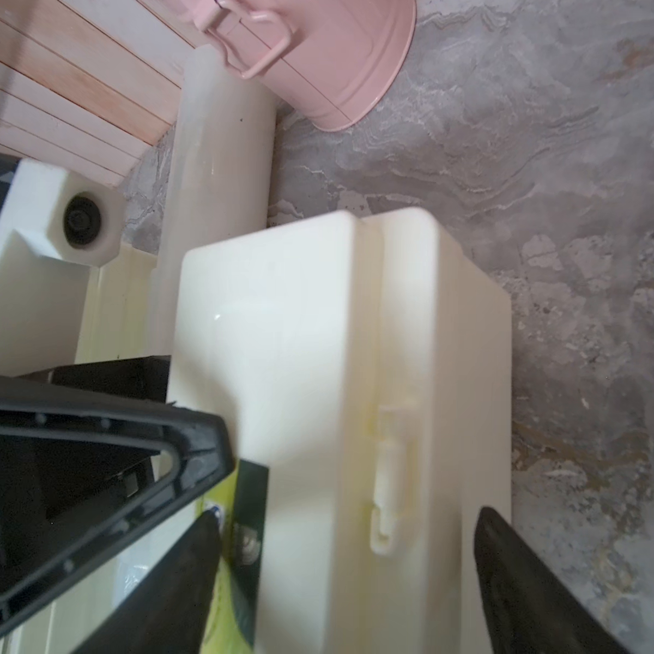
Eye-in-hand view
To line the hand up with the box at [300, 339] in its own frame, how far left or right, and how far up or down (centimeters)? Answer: 1.3 cm to the left / 4.3 cm up
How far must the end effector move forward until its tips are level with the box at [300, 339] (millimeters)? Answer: ~18 mm
